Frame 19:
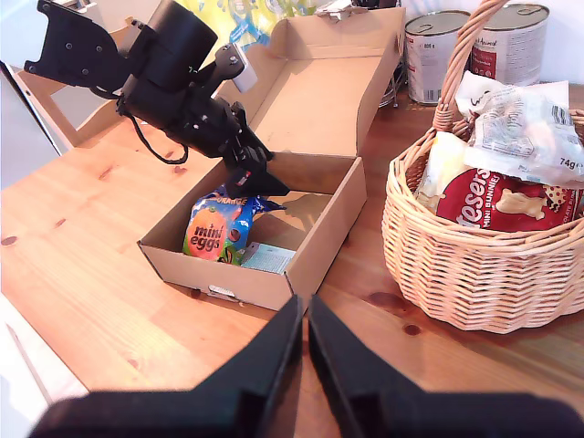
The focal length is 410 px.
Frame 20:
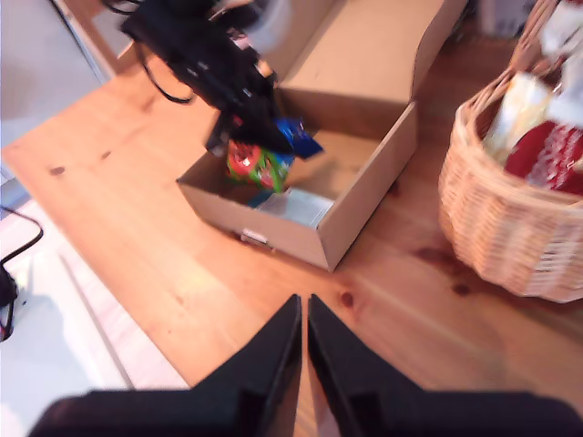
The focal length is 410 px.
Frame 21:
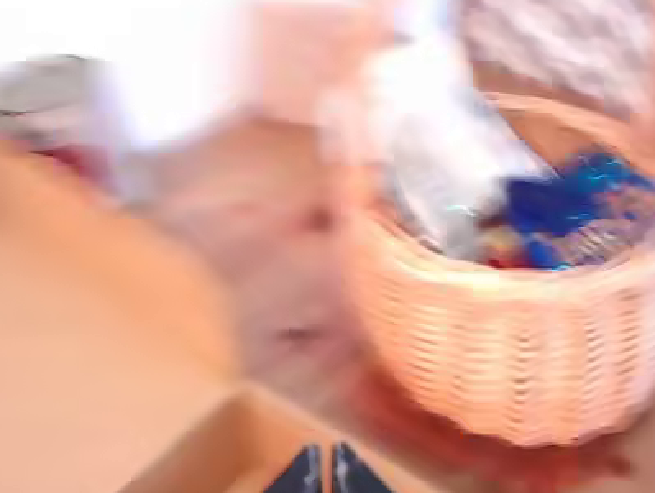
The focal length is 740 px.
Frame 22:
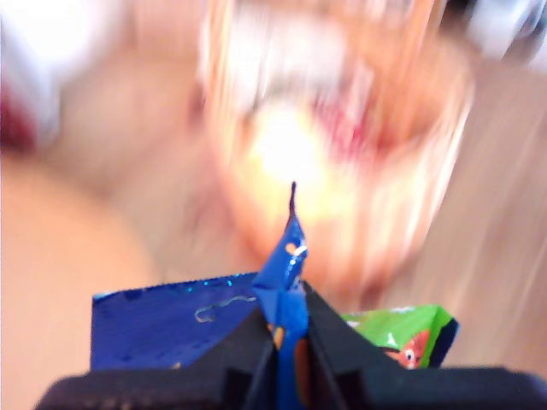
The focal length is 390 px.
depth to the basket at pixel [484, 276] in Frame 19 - 29.3 cm
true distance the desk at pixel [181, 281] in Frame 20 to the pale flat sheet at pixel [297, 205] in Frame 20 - 15.6 cm
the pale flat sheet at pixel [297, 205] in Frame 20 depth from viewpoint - 48.5 cm
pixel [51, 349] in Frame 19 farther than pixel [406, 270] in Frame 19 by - 11.4 cm
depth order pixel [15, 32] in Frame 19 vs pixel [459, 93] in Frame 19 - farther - pixel [459, 93] in Frame 19
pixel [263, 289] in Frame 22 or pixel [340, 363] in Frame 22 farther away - pixel [263, 289] in Frame 22
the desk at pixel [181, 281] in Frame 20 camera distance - 45.1 cm
